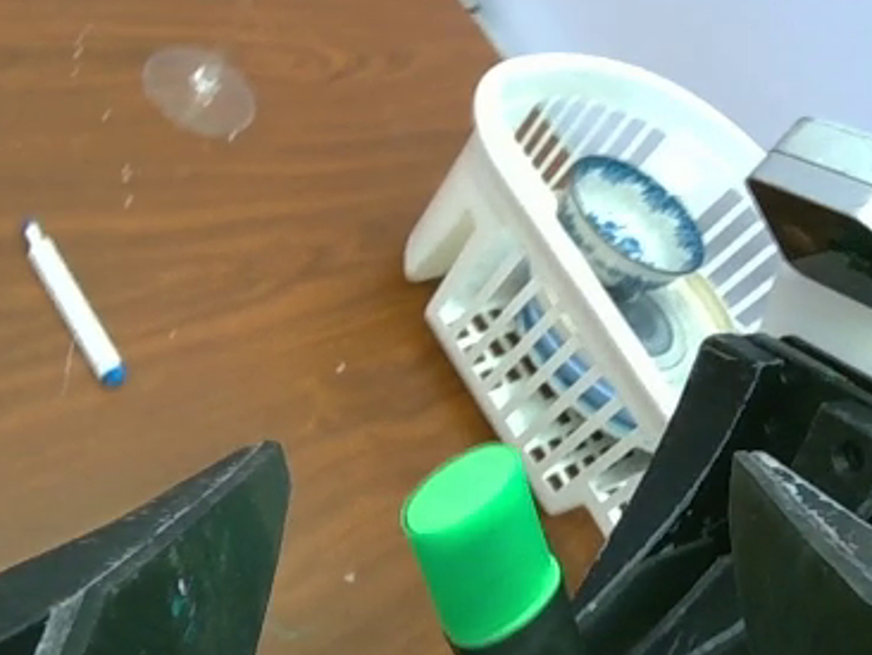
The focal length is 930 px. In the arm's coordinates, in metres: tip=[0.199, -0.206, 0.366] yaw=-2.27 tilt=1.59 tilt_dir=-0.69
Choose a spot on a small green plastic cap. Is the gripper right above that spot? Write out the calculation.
Small green plastic cap: at (489, 570)
Where the gripper would land: (437, 531)
Offset right in the image ≈ 0.015 m
Offset up in the image ≈ -0.001 m
Image right, in the arm's axes = (cos(yaw), sin(yaw)) = (cos(-2.27), sin(-2.27)) = (-0.644, -0.765)
Image up, in the arm's axes = (-sin(yaw), cos(yaw)) = (0.765, -0.644)
Move = offset right · image right + offset up · image up = 0.015 · (-0.644, -0.765) + (-0.001) · (0.765, -0.644) = (-0.010, -0.011) m
Target = tip + move = (0.199, -0.206) + (-0.010, -0.011) = (0.189, -0.217) m
Length of the move = √((-0.010)² + (-0.011)²) = 0.015 m
Lined up (within 0.02 m)? 0.015 < 0.02, so yes
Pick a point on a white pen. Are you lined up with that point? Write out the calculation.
White pen: at (67, 296)
Where the gripper would land: (437, 531)
Offset right in the image ≈ -0.083 m
Offset up in the image ≈ 0.274 m
Image right, in the arm's axes = (cos(yaw), sin(yaw)) = (cos(-2.27), sin(-2.27)) = (-0.644, -0.765)
Image up, in the arm's axes = (-sin(yaw), cos(yaw)) = (0.765, -0.644)
Move = offset right · image right + offset up · image up = -0.083 · (-0.644, -0.765) + 0.274 · (0.765, -0.644) = (0.263, -0.113) m
Target = tip + move = (0.199, -0.206) + (0.263, -0.113) = (0.462, -0.319) m
Length of the move = √(0.263² + (-0.113)²) = 0.286 m
Lined up (within 0.02 m)? 0.286 ≥ 0.02, so no
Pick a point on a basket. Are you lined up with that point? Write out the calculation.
Basket: at (565, 382)
Where the gripper would land: (437, 531)
Offset right in the image ≈ 0.195 m
Offset up in the image ≈ 0.283 m
Image right, in the arm's axes = (cos(yaw), sin(yaw)) = (cos(-2.27), sin(-2.27)) = (-0.644, -0.765)
Image up, in the arm's axes = (-sin(yaw), cos(yaw)) = (0.765, -0.644)
Move = offset right · image right + offset up · image up = 0.195 · (-0.644, -0.765) + 0.283 · (0.765, -0.644) = (0.091, -0.331) m
Target = tip + move = (0.199, -0.206) + (0.091, -0.331) = (0.290, -0.537) m
Length of the move = √(0.091² + (-0.331)²) = 0.343 m
Lined up (within 0.02 m)? 0.343 ≥ 0.02, so no
